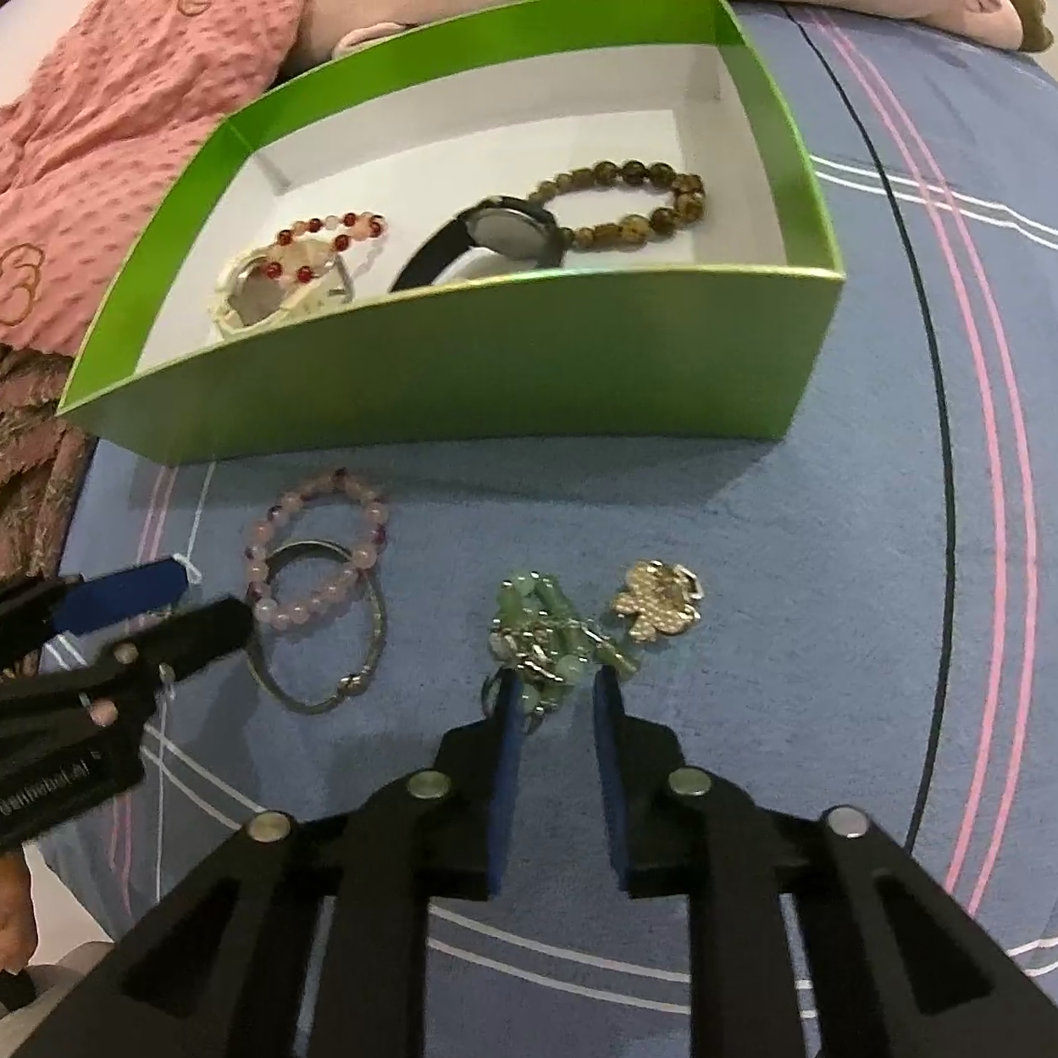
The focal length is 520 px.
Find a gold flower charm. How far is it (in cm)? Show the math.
Pixel: (658, 598)
Edges: (632, 566), (682, 633)
Span in the image = sqrt((682 - 632)^2 + (633 - 566)^2) = 84 px
Real span ≈ 2.1 cm
Depth = focal length * real span / span in the image = 520 * 2.1 / 84 = 13.0 cm
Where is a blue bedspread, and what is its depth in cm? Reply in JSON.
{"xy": [822, 594], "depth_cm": 13.2}
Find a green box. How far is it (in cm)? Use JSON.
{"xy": [483, 373], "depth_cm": 12.4}
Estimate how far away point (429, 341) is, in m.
0.109
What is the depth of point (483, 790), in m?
0.079
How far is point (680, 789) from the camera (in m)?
0.075
